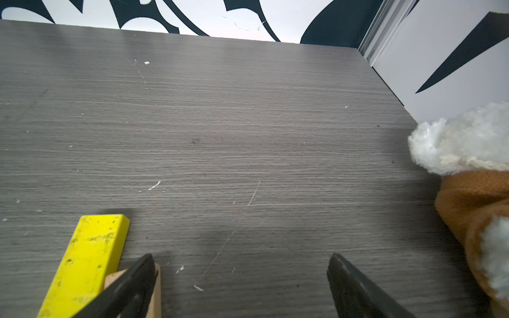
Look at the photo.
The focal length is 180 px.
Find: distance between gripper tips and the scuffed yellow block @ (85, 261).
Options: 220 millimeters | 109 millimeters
109 millimeters
